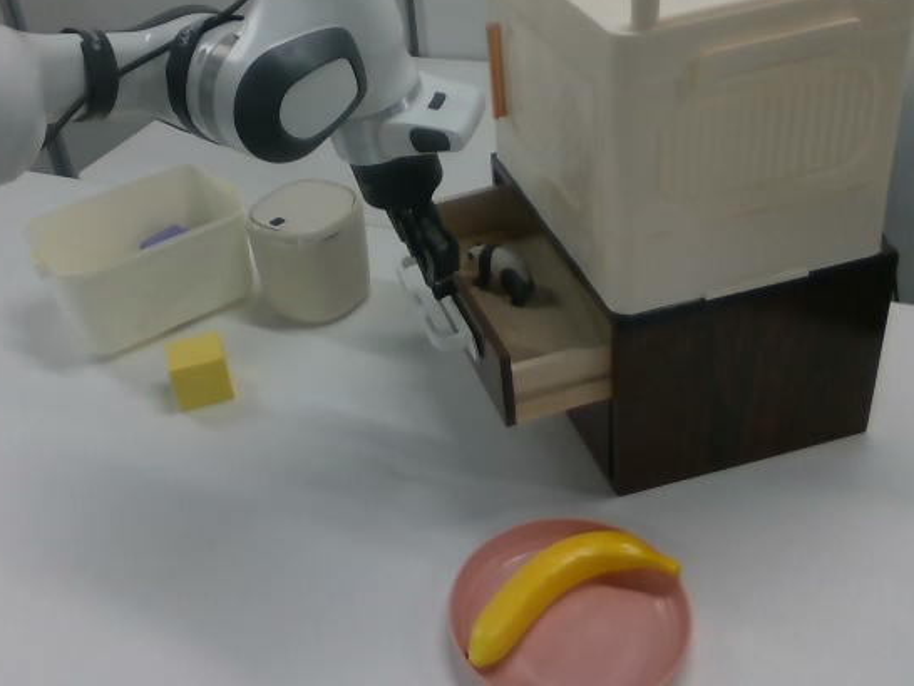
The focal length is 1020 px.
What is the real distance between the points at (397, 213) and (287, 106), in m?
0.23
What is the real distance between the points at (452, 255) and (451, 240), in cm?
1.8
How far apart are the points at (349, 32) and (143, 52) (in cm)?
15.9
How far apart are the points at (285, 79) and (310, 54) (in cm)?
2.8
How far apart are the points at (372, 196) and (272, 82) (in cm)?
18.5
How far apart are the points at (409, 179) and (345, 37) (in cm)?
15.1
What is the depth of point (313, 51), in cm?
71.9
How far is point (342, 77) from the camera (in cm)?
73.3
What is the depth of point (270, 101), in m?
0.71
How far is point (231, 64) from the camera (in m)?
0.71
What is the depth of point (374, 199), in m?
0.86
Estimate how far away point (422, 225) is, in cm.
87.4
